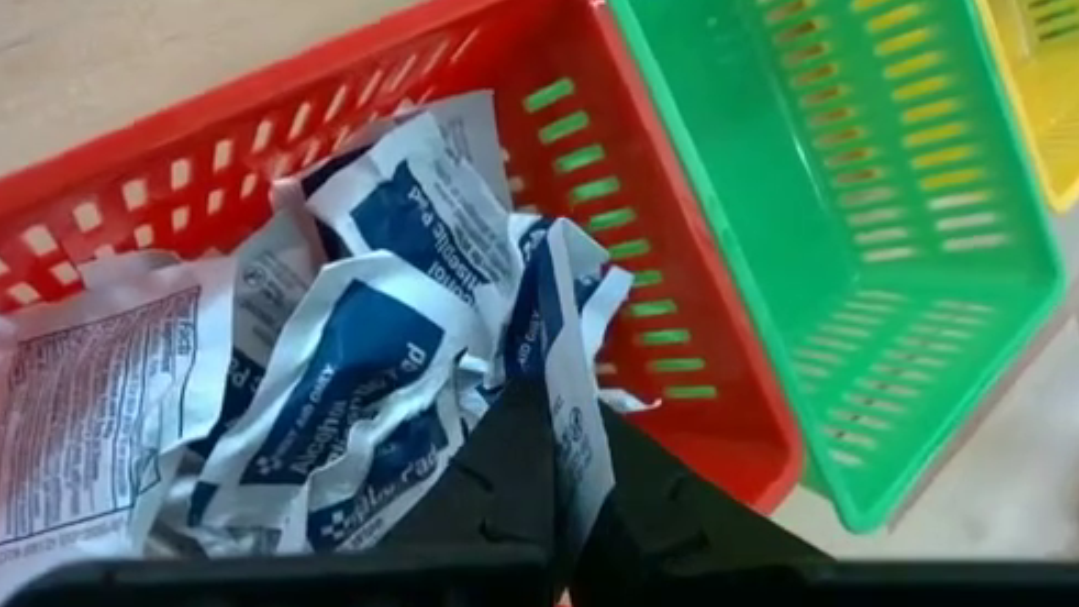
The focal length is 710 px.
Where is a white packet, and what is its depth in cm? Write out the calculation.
Location: (381, 330)
Endpoints: (201, 539), (427, 278)
Size in the image = √((427 - 201)² + (539 - 278)²) = 345 px
True size ≈ 5.0 cm
Distance from the camera = focal length · true size / size in the image = 710 · 5.0 / 345 = 10.3 cm
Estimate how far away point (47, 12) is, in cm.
13.8
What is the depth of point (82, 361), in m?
0.113
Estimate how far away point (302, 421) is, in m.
0.104
